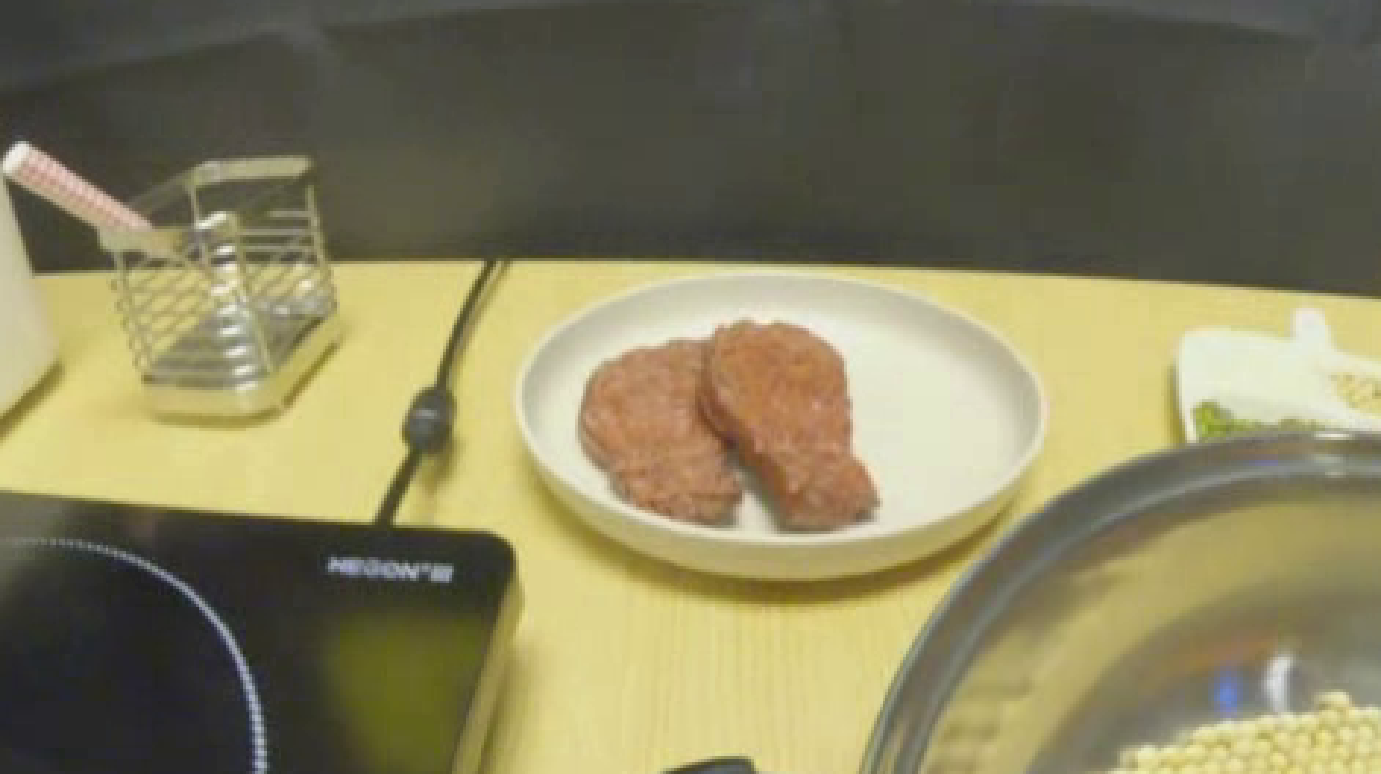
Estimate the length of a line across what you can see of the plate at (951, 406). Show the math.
Physical span ~ 21.5 cm
Opposite edges: (523, 426), (1045, 426)
Span in pixels = 1045 - 523 = 522 px
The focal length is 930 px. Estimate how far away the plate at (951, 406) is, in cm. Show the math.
Depth = focal length * physical span / span in pixels = 930 * 21.5 / 522 = 38.3 cm
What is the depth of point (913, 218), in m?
0.575
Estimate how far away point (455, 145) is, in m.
0.539
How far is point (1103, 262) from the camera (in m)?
0.582
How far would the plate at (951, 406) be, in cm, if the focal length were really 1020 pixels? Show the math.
Depth = focal length * physical span / span in pixels = 1020 * 21.5 / 522 = 42.0 cm
